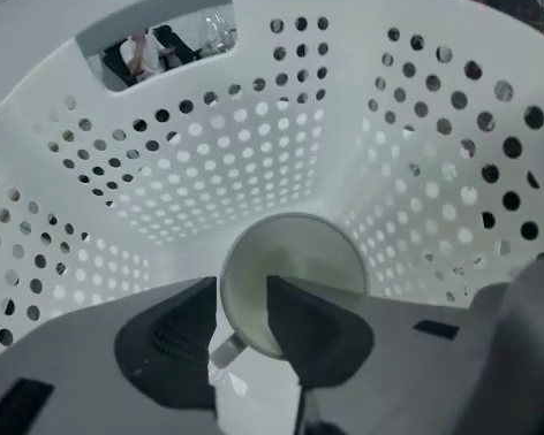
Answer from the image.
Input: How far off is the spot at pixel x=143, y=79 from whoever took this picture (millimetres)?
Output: 1126 millimetres
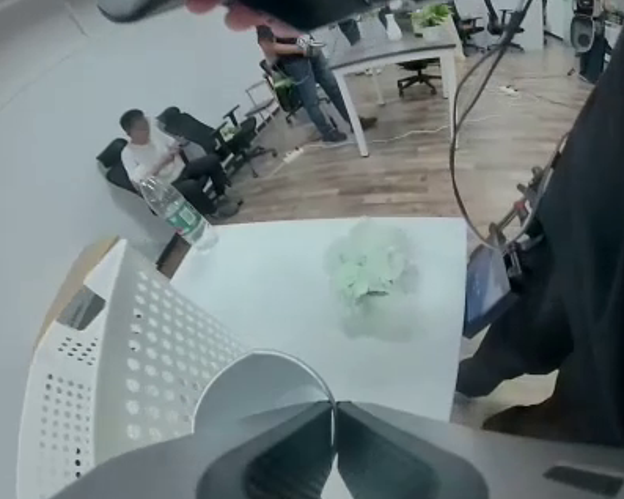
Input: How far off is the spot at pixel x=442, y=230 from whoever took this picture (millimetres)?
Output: 322 millimetres
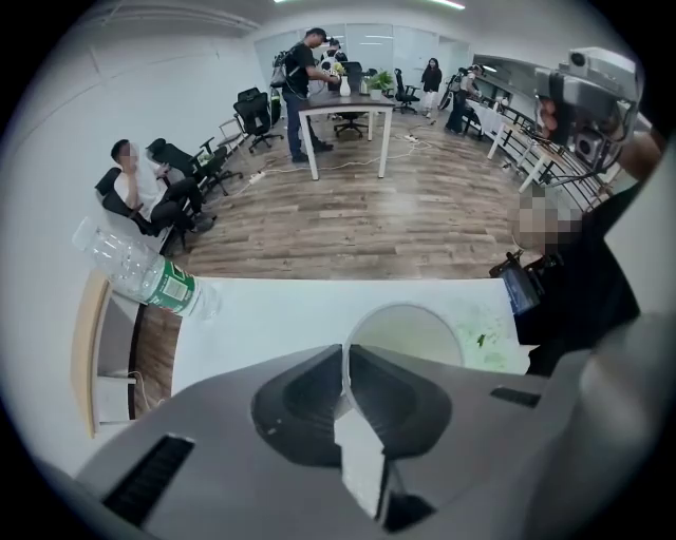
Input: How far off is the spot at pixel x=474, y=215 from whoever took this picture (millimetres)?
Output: 1270 millimetres
